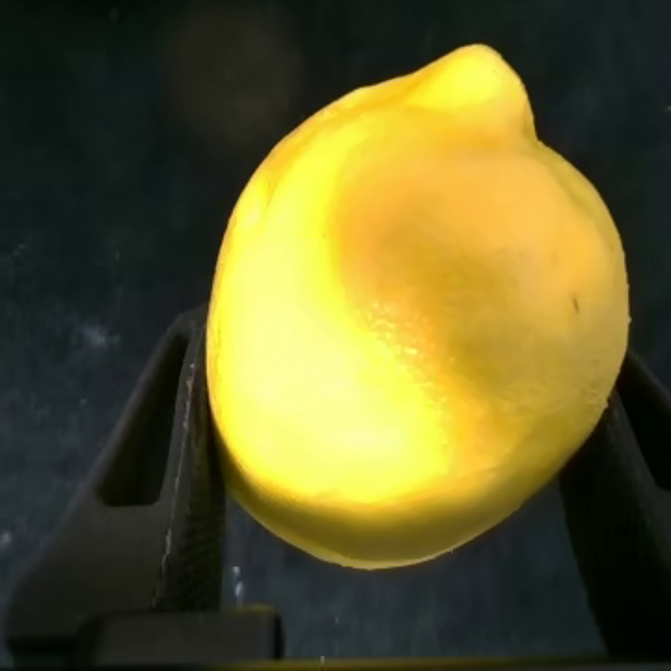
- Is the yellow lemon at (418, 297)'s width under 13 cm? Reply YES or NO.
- YES.
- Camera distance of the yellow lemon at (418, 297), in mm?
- The yellow lemon at (418, 297) sits about 73 mm away.
